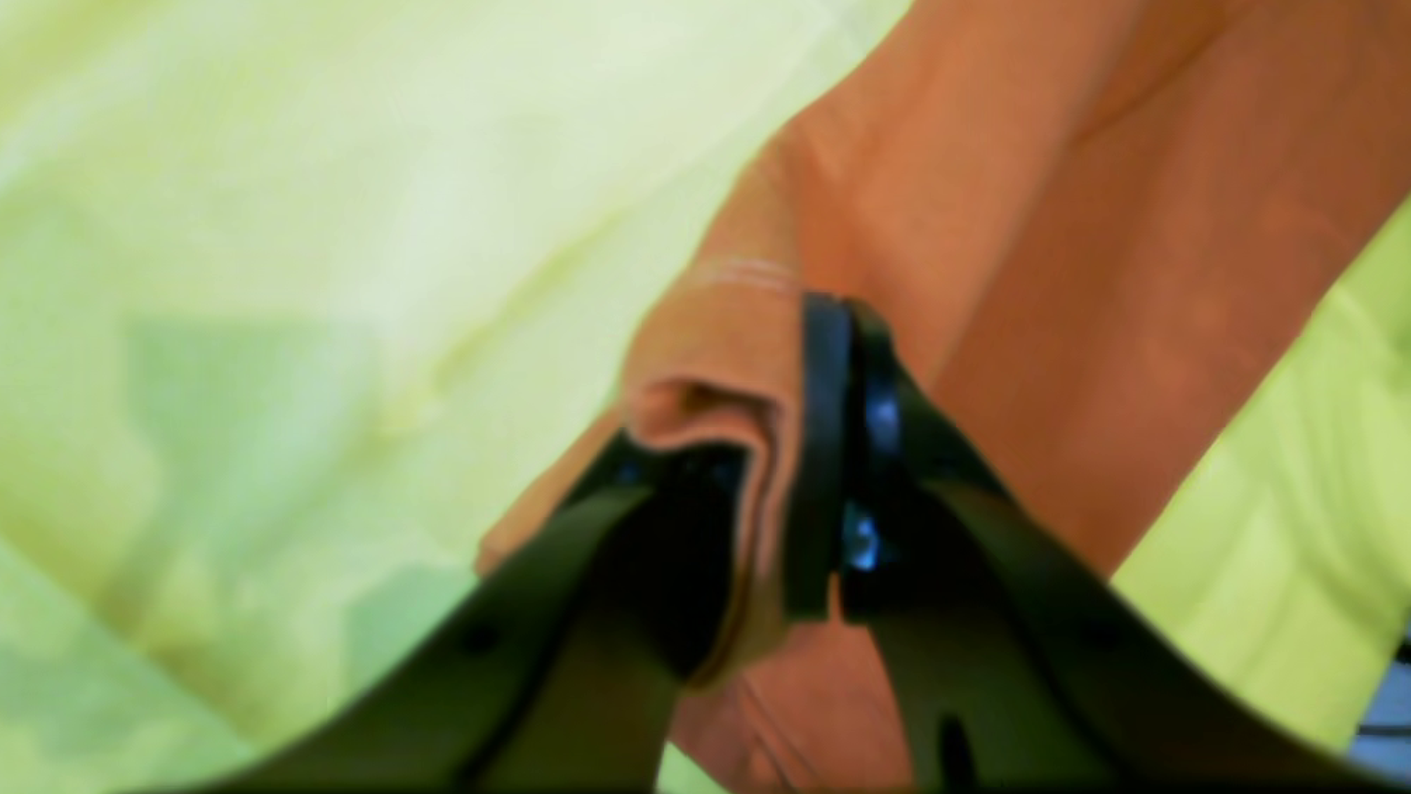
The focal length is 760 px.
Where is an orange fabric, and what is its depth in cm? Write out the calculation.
Pixel: (1160, 100)
Endpoints: (842, 83), (1245, 400)
Apparent size = sqrt((1245 - 842)^2 + (400 - 83)^2) = 513 px
Actual size ≈ 16.1 cm
Distance from the camera = focal length * actual size / apparent size = 760 * 16.1 / 513 = 23.9 cm
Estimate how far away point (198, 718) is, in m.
0.158
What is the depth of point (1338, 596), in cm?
24.8
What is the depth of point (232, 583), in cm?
16.3
